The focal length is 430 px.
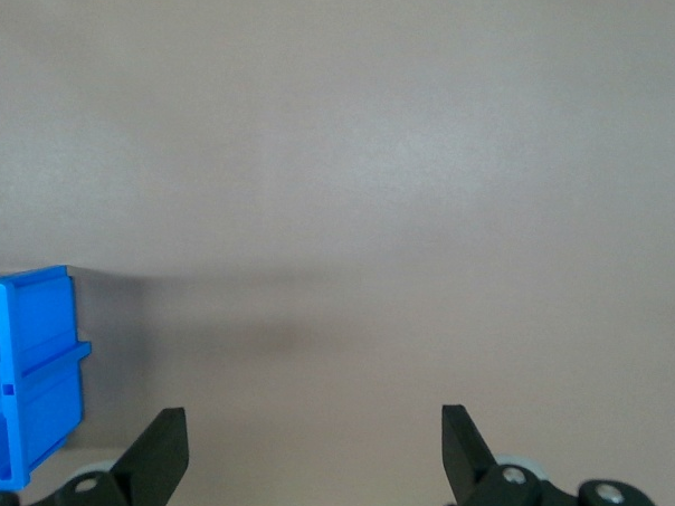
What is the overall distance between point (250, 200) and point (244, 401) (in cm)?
30.2

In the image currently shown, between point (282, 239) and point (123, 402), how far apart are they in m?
0.352

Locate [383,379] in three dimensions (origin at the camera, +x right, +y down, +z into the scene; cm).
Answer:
(6.9, 18.8, 64.2)

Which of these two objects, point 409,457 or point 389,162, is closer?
point 389,162

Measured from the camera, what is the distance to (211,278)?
63.3cm

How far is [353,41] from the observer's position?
58.9cm

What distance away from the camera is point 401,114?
0.598 metres

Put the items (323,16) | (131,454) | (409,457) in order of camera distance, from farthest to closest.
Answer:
(409,457) → (323,16) → (131,454)

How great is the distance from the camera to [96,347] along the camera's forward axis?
0.650m

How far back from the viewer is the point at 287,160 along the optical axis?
0.610 m

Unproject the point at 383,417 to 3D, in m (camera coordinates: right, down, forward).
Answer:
(0.070, 0.248, 0.649)

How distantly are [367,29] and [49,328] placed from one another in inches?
23.21

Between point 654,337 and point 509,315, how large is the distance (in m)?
0.219

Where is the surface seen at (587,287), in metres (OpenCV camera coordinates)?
(0.363, 0.050, 0.618)

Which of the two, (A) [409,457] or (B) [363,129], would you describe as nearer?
(B) [363,129]

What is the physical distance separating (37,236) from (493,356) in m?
0.693

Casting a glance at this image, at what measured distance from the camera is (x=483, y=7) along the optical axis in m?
0.579

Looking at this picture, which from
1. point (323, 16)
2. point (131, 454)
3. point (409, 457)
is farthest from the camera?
point (409, 457)

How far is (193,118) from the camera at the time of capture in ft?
1.994

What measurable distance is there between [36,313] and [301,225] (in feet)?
1.180

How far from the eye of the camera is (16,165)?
2.041 feet

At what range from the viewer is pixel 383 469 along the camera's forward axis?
659 mm

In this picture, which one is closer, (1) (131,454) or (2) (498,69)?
(1) (131,454)
